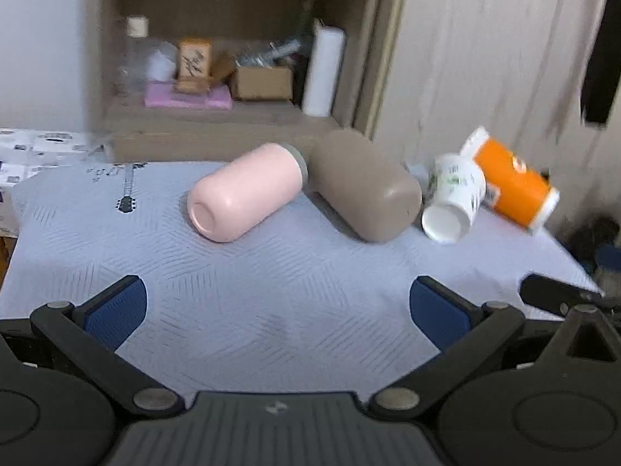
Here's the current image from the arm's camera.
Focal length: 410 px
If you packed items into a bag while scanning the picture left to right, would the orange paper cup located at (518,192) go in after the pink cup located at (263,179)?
yes
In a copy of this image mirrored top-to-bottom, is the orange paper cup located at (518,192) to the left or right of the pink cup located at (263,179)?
right
